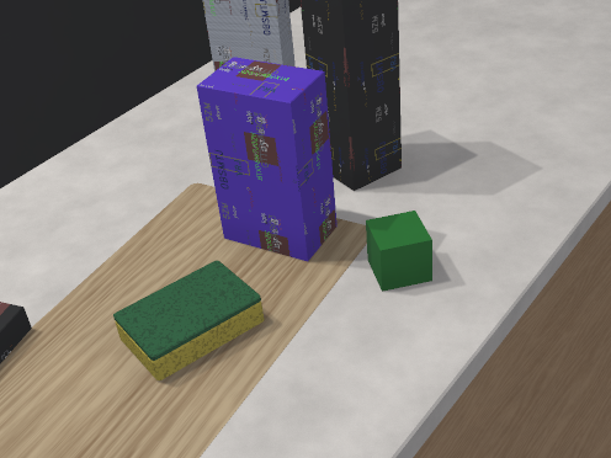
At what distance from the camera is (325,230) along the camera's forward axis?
85.0 cm

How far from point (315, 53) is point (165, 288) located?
29.1 centimetres

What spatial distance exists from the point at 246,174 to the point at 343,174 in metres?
0.158

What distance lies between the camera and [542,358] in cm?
170.4

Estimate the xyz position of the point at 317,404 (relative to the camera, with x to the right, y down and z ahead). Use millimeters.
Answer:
(9, 142, 681)

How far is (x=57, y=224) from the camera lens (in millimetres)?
921

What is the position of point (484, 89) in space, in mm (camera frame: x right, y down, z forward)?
(228, -178, 1081)

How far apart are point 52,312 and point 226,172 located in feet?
0.702

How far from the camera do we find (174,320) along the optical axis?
0.730 metres

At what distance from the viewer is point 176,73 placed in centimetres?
141.7

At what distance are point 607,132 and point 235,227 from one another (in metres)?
0.445

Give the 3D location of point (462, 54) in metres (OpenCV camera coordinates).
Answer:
(0.215, -0.239, 1.166)

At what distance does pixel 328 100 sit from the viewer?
88.7 centimetres

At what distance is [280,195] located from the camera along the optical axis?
0.795m

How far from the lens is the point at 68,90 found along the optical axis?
124.4 cm

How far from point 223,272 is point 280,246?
81mm

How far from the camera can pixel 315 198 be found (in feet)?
2.666
